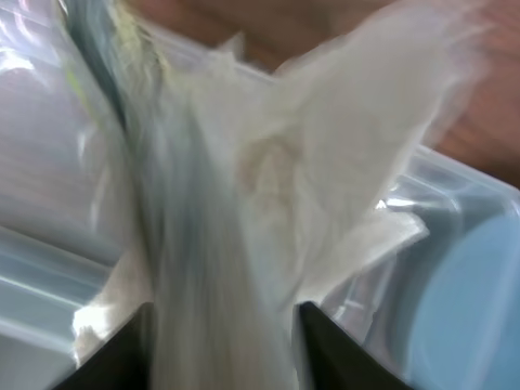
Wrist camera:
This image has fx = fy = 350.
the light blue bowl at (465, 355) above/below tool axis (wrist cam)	Down 157 millimetres
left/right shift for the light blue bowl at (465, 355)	Right 185 millimetres
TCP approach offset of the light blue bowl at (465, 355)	117 millimetres
